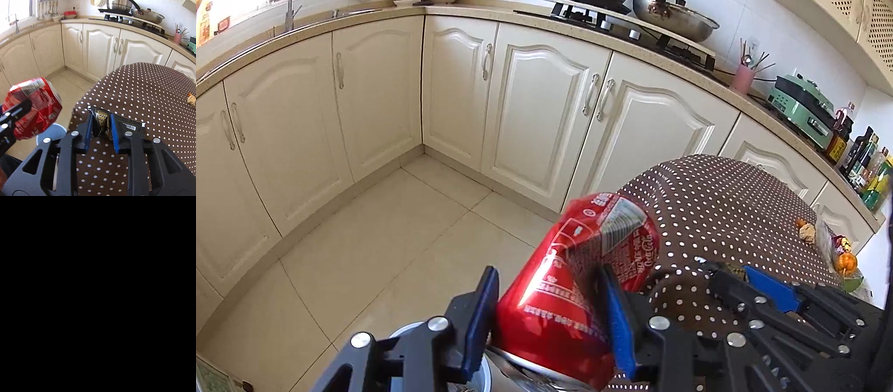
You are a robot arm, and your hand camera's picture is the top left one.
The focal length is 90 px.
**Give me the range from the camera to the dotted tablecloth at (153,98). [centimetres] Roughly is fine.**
Approximately 17 centimetres

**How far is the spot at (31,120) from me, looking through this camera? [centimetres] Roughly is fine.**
Approximately 11 centimetres

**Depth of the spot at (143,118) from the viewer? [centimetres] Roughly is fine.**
Approximately 14 centimetres

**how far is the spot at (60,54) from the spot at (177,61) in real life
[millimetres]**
Approximately 1354 millimetres

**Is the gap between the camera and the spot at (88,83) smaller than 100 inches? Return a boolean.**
True

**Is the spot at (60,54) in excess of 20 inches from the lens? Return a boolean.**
True

